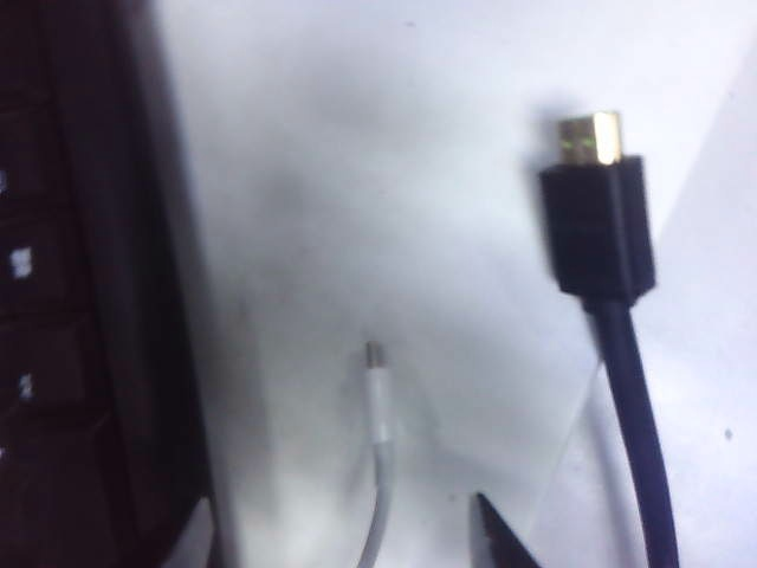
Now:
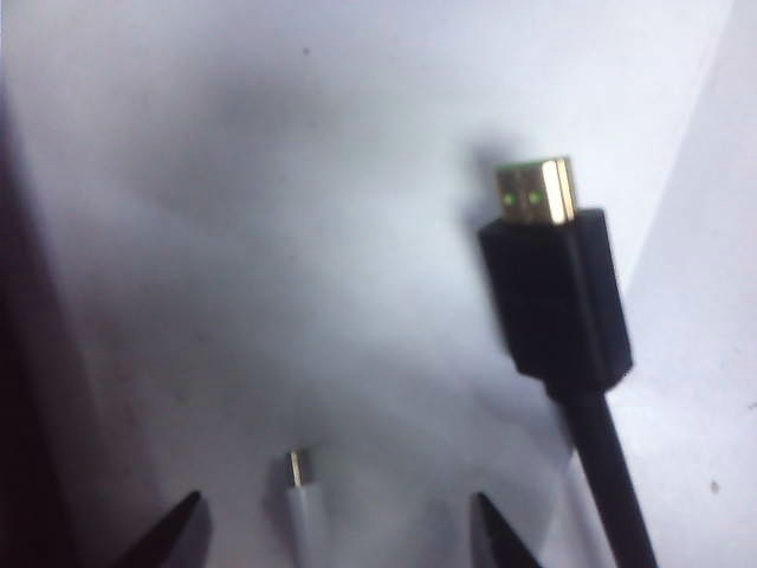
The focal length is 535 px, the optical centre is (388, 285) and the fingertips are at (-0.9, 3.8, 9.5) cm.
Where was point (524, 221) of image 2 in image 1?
[577, 163]
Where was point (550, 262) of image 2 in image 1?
[595, 194]
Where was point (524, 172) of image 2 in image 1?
[581, 122]
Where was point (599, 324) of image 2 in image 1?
[630, 246]
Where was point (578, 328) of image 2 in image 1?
[613, 248]
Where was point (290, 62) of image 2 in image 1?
[387, 41]
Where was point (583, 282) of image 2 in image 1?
[620, 212]
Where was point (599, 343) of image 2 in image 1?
[628, 261]
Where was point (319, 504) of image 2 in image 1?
[389, 387]
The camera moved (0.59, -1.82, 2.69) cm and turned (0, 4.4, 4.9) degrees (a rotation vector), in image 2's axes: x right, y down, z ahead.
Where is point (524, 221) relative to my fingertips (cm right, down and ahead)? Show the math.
Same point in image 1: (577, 163)
Lens distortion: small
Corrected for the turn = (577, 163) rotated by (0, -4.4, -4.9) degrees = (521, 152)
Disparity in y = 152 - 221 = -69 px
Pixels from centre = 152 - 285 = -133 px
Depth = (focal length * move down - pixels from centre * move ahead) / disparity = (535 * (-1.82) - (-133) * 2.69) / (-69) = (-973.7 - (-357.77)) / (-69) = -615.93 / (-69) = 8.9 cm
Right of the camera = (x - centre x) * depth / focal length = (524 - 388) * 8.9 / 535 = 2.3 cm
Down from the camera = (y - centre y) * depth / focal length = (221 - 285) * 8.9 / 535 = -1.1 cm
Offset = (right, down, depth) - fingertips = (2.3, -1.1, 8.9) - (-0.9, 3.8, 9.5) = (3.2, -4.9, -0.6) cm
Between the fingers? no
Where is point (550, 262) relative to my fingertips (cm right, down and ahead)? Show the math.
Same point in image 1: (595, 194)
Lens distortion: small
Corrected for the turn = (595, 194) rotated by (0, -4.4, -4.9) degrees = (541, 181)
Disparity in y = 181 - 262 = -81 px
Pixels from centre = 181 - 285 = -104 px
Depth = (focal length * move down - pixels from centre * move ahead) / disparity = (535 * (-1.82) - (-104) * 2.69) / (-81) = (-973.7 - (-279.76)) / (-81) = -693.94 / (-81) = 8.6 cm
Right of the camera = (x - centre x) * depth / focal length = (550 - 388) * 8.6 / 535 = 2.6 cm
Down from the camera = (y - centre y) * depth / focal length = (262 - 285) * 8.6 / 535 = -0.4 cm
Offset = (right, down, depth) - fingertips = (2.6, -0.4, 8.6) - (-0.9, 3.8, 9.5) = (3.5, -4.2, -0.9) cm
Between the fingers? no
